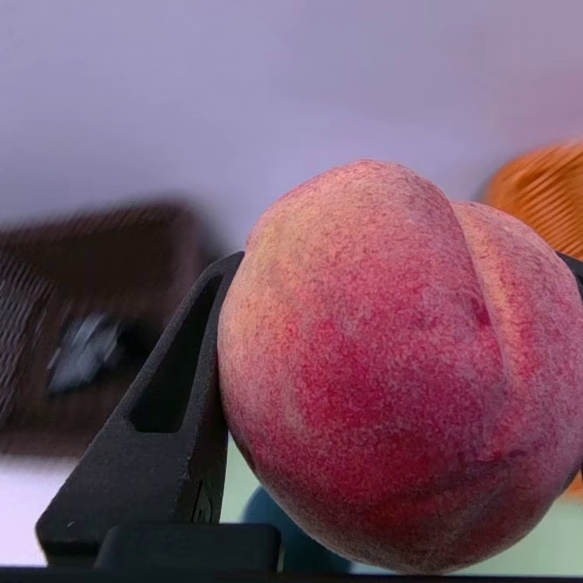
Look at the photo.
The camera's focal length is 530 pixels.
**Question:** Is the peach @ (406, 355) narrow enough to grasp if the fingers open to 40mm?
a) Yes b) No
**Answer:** b

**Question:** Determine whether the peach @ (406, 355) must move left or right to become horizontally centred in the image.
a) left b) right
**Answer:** a

